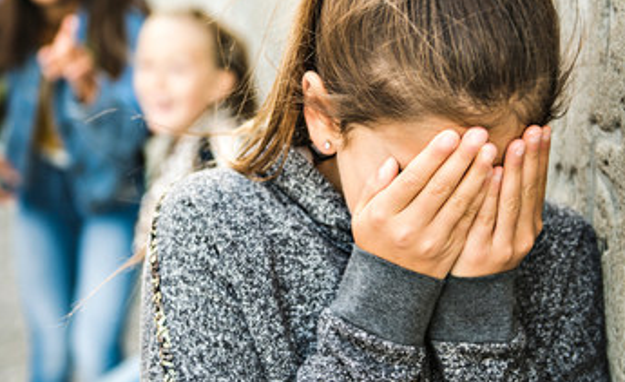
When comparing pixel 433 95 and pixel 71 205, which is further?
pixel 71 205

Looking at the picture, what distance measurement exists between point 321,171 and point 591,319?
0.49 meters

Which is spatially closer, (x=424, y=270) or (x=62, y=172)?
(x=424, y=270)

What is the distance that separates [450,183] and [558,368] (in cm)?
43

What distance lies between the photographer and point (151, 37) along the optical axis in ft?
8.79

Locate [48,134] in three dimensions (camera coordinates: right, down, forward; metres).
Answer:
(-0.96, -0.20, 3.27)

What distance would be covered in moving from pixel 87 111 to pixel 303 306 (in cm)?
199

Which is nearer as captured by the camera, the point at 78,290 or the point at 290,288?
the point at 290,288

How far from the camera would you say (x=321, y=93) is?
4.21ft

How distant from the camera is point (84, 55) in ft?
10.1

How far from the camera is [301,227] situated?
4.47 feet

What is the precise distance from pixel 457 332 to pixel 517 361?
10cm

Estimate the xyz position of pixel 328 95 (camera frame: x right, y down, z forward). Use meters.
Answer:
(0.02, -0.13, 1.28)

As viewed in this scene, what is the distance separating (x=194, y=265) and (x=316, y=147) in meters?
0.25

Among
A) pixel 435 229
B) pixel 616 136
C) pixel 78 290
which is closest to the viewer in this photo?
pixel 435 229

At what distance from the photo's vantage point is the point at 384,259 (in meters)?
1.23

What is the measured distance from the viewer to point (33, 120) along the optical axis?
321cm

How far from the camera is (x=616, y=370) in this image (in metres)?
1.48

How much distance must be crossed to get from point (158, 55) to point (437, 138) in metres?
1.63

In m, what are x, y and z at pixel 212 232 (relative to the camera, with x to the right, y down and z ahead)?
(-0.14, 0.06, 1.32)

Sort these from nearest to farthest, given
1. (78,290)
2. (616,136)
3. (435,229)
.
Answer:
1. (435,229)
2. (616,136)
3. (78,290)

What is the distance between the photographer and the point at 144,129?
3136 mm

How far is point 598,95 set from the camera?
1.51 m
